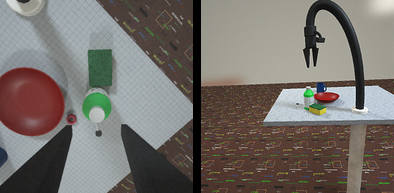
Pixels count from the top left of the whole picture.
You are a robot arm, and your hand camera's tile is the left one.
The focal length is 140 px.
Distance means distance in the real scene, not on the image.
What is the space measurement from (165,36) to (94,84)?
107.8 centimetres

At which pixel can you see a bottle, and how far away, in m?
(97, 104), 0.284 m

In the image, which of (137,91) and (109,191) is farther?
(109,191)

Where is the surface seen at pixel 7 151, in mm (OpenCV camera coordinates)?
(-276, 171, 449)

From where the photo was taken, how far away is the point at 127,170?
0.47 metres

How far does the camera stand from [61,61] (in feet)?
1.26

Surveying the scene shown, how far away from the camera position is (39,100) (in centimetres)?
40.6

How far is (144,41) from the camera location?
3.809 ft

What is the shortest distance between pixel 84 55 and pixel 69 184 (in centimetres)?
42.0

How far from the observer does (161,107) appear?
415mm

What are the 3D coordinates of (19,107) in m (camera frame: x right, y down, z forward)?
(-0.218, 0.031, 0.410)

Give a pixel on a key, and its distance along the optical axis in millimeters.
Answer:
(98,131), 430 millimeters

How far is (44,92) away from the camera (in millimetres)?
401

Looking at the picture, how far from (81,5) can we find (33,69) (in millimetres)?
196

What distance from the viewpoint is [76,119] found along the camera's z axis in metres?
0.42

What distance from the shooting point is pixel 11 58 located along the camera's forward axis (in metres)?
0.38

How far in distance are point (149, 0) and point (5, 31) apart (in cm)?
112.4

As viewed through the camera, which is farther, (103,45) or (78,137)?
(78,137)

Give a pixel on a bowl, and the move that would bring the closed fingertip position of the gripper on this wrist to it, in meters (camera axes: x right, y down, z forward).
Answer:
(28, 101), offset (-0.193, -0.018, 0.266)

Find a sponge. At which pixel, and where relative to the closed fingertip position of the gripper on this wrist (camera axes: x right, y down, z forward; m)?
(100, 67), offset (0.009, -0.104, 0.210)

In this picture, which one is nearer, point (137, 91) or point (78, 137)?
point (137, 91)

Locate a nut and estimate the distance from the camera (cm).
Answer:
(69, 120), 41.9 cm
